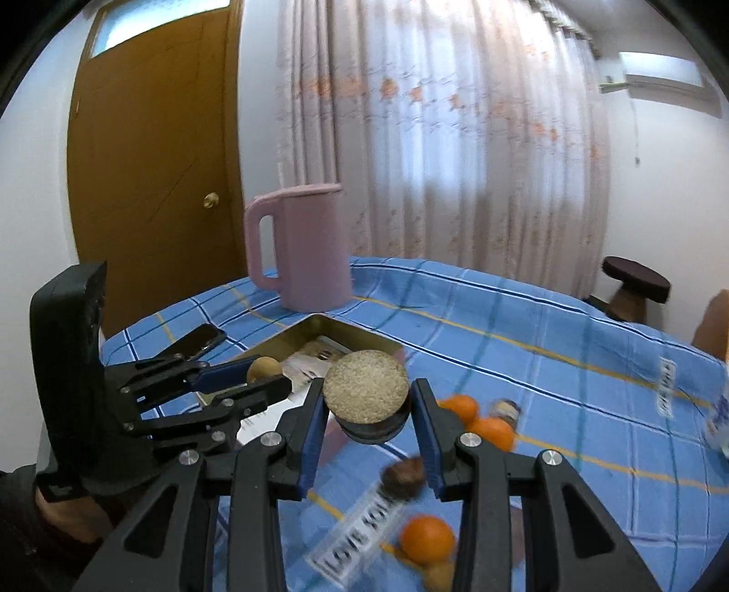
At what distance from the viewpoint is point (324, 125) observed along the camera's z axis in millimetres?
858

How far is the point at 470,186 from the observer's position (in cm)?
119.0

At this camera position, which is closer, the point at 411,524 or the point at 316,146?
the point at 411,524

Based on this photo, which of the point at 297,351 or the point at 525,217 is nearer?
the point at 297,351

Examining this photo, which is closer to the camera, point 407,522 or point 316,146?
point 407,522

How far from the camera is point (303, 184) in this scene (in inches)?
36.09

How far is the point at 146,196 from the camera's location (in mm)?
749

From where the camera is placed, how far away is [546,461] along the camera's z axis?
6.1 cm

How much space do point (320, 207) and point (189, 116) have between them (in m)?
0.900

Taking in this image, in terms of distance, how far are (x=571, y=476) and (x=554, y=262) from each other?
2.073 meters

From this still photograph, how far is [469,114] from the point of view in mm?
1018

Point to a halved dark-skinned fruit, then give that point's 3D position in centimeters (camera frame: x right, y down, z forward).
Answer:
(365, 394), at (-0.1, 3.1, 10.4)

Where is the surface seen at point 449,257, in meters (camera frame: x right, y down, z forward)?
(0.398, -0.275, 1.306)

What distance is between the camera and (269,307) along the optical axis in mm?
506

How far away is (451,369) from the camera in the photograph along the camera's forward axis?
0.332 meters

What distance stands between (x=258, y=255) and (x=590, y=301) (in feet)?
8.785

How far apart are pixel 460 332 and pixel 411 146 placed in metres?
0.967

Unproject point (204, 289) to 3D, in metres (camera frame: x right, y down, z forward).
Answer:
(-0.684, -0.101, 1.030)
